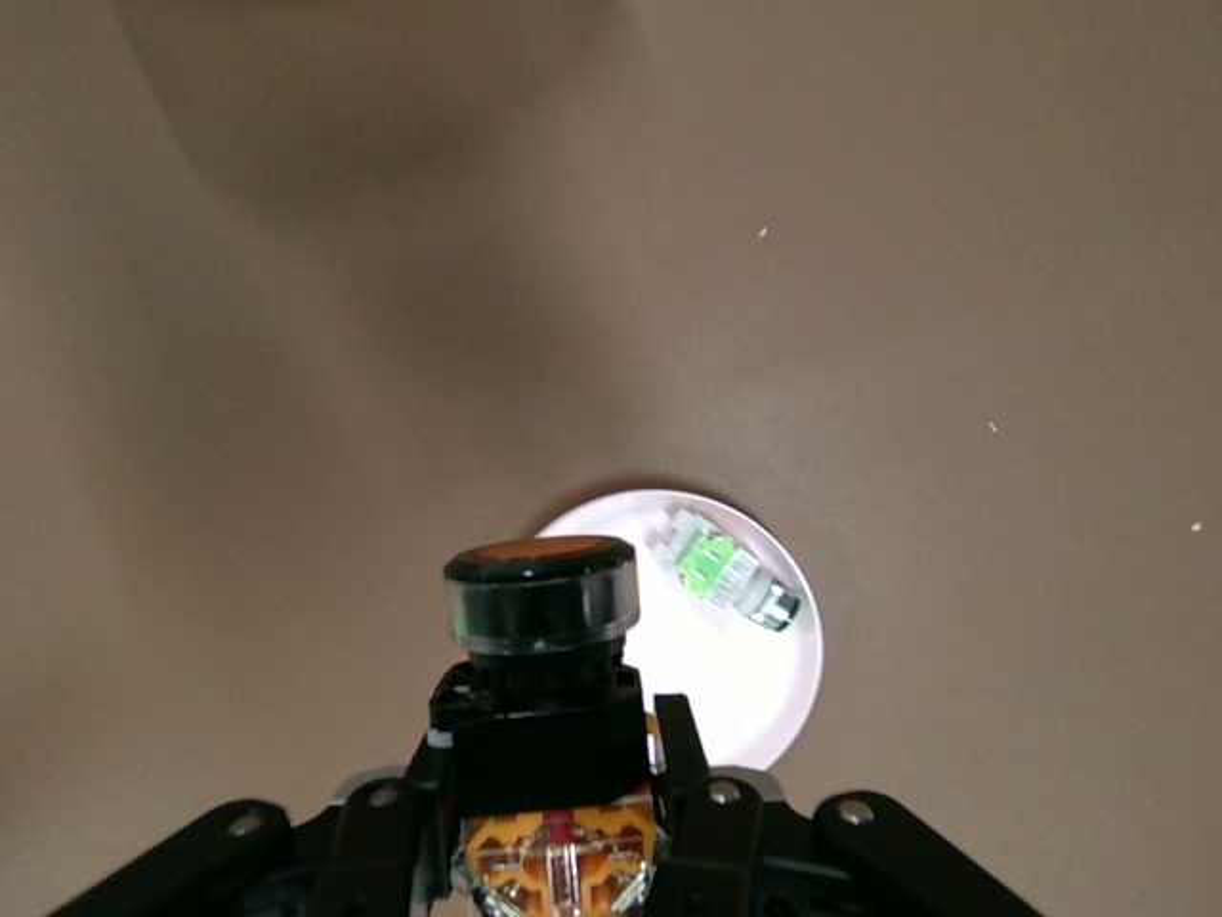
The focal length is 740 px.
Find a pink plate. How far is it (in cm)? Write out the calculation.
Pixel: (755, 679)
Opposite edges: (631, 490), (792, 742)
Apparent size = √((792 − 631)² + (742 − 490)²) = 299 px
Physical size ≈ 17.1 cm
Depth = focal length × physical size / apparent size = 740 × 17.1 / 299 = 42.3 cm
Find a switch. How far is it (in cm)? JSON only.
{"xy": [539, 648], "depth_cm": 12.8}
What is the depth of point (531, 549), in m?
0.142
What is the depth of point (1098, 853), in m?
0.437
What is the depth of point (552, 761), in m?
0.128
